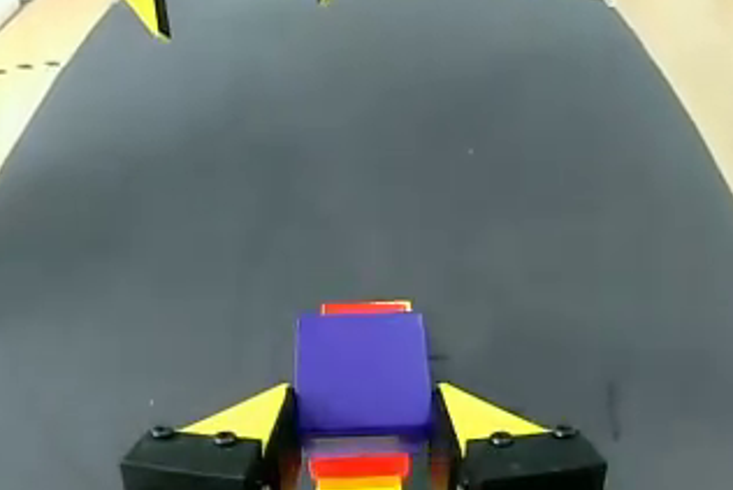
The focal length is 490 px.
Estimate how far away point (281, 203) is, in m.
0.345
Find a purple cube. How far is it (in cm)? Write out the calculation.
Pixel: (360, 372)
Opposite edges: (295, 369), (430, 372)
Size in pixels = √((430 − 295)² + (372 − 369)²) = 135 px
Physical size ≈ 2.9 cm
Distance from the camera = focal length × physical size ÷ size in pixels = 490 × 2.9 ÷ 135 = 10.5 cm
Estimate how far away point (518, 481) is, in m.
0.065
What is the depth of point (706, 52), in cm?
200.3
